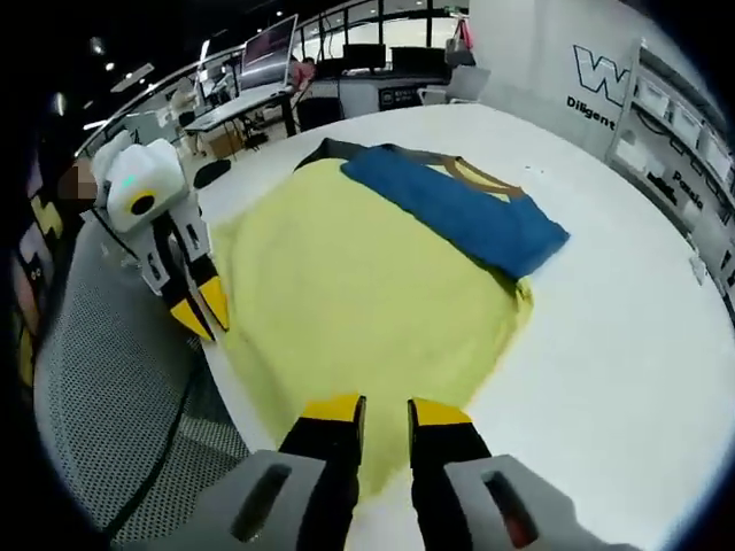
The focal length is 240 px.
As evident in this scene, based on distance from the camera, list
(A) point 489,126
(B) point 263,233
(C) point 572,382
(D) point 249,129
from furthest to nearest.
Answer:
1. (D) point 249,129
2. (A) point 489,126
3. (B) point 263,233
4. (C) point 572,382

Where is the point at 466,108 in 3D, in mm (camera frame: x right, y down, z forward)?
(331, -693, 708)

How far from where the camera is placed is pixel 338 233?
25.7 cm

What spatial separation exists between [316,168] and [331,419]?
342mm

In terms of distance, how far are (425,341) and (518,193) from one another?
0.923 feet

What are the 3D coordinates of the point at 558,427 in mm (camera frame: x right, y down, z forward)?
(142, 113, 131)

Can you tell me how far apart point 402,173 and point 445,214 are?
4.06 inches

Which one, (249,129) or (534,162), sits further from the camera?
(249,129)

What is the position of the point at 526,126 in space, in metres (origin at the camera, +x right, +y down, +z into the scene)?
(0.537, -0.594, 0.630)

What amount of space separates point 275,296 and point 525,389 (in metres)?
0.231

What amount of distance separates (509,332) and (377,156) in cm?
31.7

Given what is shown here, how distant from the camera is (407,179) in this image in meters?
0.313

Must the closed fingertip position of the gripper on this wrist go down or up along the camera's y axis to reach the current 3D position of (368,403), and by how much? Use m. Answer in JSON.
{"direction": "down", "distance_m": 0.026}

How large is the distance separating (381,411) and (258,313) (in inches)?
5.36

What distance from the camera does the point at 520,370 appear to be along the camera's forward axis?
0.539 feet

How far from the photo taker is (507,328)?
18.2 cm

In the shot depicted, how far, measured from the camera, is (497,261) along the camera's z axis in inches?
8.53

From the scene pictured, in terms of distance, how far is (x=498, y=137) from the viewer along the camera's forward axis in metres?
0.491

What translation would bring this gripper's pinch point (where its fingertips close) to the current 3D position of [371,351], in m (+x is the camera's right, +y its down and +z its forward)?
(-0.019, -0.006, 0.052)

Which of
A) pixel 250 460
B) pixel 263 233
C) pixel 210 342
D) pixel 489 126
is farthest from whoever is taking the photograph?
pixel 489 126

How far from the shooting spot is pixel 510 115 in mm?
734

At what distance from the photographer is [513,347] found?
176 mm

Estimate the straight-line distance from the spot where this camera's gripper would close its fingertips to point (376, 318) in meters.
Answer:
0.076

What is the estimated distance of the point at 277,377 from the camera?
0.167m

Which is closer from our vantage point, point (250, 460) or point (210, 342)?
point (250, 460)

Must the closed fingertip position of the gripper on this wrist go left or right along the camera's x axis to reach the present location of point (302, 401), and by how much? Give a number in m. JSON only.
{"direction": "left", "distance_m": 0.069}

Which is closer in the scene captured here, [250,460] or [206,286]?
[250,460]
